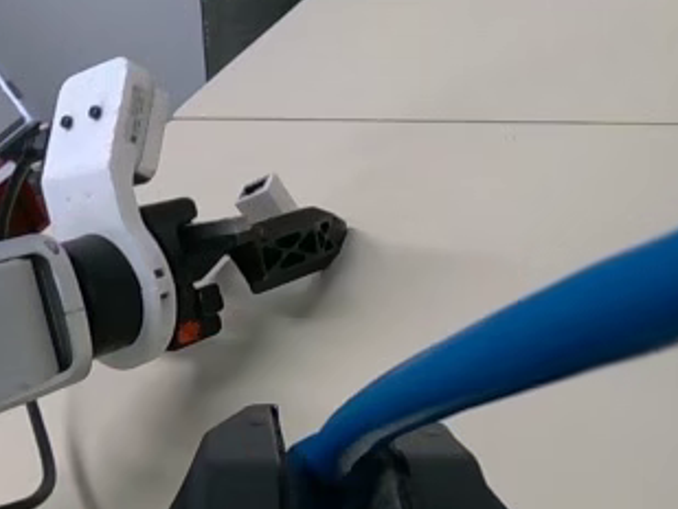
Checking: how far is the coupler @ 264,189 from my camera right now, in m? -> 0.40 metres.
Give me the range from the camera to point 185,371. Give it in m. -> 0.38 metres.
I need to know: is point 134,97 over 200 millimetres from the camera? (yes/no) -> Yes.
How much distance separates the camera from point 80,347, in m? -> 0.30 metres.
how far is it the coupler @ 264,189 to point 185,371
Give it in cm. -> 9 centimetres.
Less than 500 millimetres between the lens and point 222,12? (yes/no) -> No.
